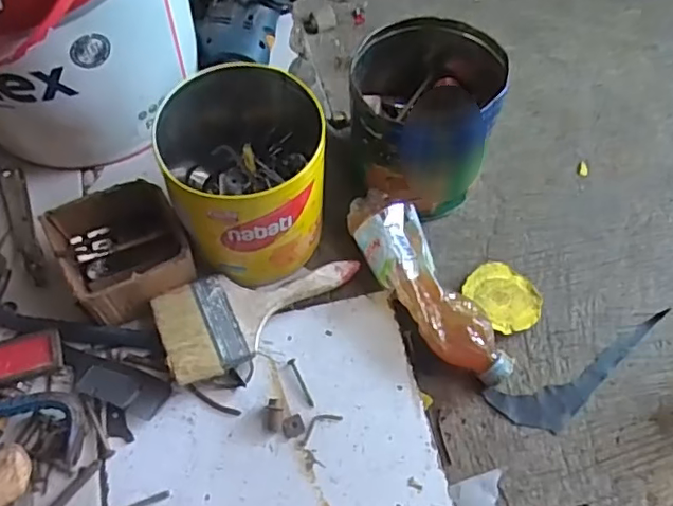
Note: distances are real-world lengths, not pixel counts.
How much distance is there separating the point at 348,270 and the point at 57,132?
33.3 cm

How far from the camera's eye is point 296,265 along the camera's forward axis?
2.013 ft

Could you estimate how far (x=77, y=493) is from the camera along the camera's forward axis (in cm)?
52.5

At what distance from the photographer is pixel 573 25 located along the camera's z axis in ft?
2.656

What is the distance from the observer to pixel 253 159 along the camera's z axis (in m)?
0.630

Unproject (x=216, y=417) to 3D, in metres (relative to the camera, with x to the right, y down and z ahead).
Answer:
(-0.110, 0.151, 0.559)

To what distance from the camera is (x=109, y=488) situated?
0.527 meters

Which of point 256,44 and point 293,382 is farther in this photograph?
point 256,44

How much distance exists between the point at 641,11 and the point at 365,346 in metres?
0.612

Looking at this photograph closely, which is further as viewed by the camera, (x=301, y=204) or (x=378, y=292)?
(x=378, y=292)

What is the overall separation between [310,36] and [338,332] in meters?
0.428

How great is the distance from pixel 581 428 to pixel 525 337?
9.9 centimetres

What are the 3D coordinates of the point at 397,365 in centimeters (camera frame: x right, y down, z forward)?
(5.8, 10.8, 58.5)

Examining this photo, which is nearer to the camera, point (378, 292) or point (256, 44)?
point (378, 292)

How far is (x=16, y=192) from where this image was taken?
0.662 m

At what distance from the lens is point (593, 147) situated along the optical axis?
721 millimetres

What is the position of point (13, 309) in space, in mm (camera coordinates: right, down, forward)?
(-321, 56, 605)

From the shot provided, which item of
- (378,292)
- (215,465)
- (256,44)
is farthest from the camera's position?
(256,44)

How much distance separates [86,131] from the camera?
0.636 m

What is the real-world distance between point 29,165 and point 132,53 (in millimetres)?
202

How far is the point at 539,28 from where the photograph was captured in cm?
80.6

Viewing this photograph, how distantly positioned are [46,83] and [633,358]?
24.38 inches

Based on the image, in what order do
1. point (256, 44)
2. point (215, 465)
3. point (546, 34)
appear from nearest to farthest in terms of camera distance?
point (215, 465) → point (256, 44) → point (546, 34)
